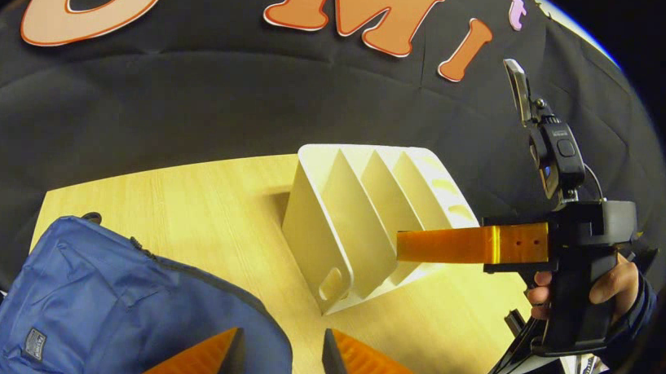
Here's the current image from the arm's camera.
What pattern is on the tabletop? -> It has a light wood-grain pattern.
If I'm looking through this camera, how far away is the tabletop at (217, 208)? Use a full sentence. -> The camera sees the tabletop at (217, 208) at a depth of 51.2cm.
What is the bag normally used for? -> It is normally used for carrying personal belongings.
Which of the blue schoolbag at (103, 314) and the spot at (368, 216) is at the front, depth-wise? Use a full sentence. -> Between the blue schoolbag at (103, 314) and the spot at (368, 216), the one that comes first in depth is the blue schoolbag.
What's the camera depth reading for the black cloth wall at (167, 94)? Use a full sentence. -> From the lens, the black cloth wall at (167, 94) is about 40.6cm away.
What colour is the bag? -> The bag is dark blue.
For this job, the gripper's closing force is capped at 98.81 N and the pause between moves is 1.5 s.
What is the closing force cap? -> The closing force is capped at 98.81 N.
